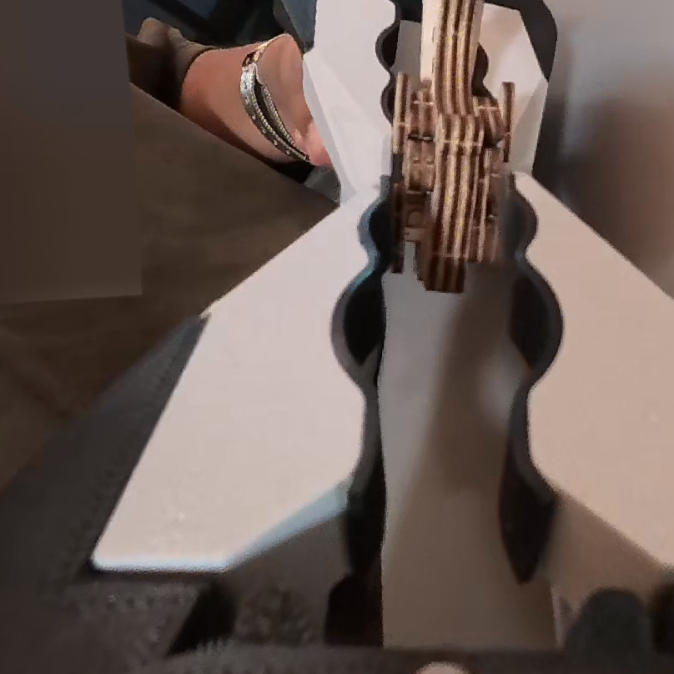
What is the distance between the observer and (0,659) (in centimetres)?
6.6

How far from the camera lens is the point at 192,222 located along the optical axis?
322mm

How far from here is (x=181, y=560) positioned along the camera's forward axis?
0.231ft

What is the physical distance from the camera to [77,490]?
78mm

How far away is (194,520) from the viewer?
74 mm

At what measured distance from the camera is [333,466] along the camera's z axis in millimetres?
76

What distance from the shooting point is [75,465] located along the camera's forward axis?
81 millimetres

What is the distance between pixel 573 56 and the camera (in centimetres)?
26.6

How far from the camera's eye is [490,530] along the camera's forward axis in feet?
0.68

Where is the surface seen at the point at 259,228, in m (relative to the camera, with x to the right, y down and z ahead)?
(-0.035, -0.057, 0.337)
